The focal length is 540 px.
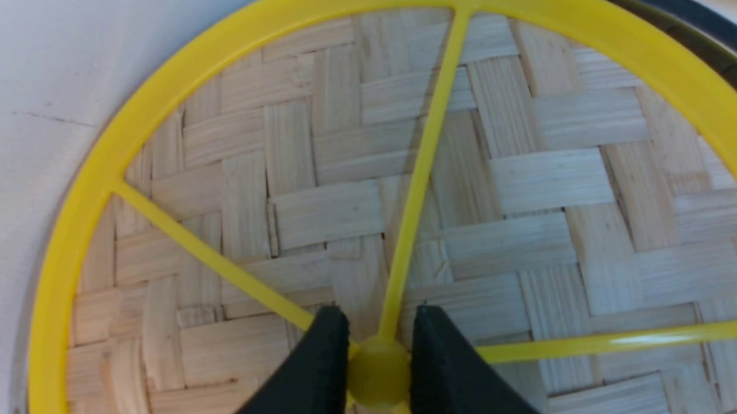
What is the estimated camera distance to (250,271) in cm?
14.2

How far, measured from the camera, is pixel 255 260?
0.468 feet

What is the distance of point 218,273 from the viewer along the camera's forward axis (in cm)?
14.0

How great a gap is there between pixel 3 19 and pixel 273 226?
0.307 ft

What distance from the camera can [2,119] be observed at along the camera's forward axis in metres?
0.161

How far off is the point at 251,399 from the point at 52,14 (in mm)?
141

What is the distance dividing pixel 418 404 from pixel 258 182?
74mm

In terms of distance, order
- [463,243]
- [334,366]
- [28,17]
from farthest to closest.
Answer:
[28,17] → [463,243] → [334,366]

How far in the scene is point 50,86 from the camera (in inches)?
6.67

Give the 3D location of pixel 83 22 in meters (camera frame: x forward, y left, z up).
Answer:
(0.171, 0.089, 0.058)

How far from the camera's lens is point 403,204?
5.36 inches

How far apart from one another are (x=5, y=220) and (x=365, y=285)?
0.122m

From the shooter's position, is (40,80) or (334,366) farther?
(40,80)

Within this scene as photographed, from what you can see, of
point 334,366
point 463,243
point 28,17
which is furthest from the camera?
point 28,17

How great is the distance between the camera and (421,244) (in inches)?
5.24

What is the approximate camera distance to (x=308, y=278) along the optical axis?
0.455 feet

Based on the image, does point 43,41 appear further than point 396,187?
Yes

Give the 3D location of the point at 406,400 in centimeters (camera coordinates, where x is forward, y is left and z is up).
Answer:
(11.1, -0.8, -4.0)

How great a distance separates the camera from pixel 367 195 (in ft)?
0.460

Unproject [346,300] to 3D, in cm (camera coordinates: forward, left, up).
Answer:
(13.4, 0.6, -2.3)

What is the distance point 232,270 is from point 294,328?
0.93 inches

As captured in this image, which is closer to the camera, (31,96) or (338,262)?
(338,262)
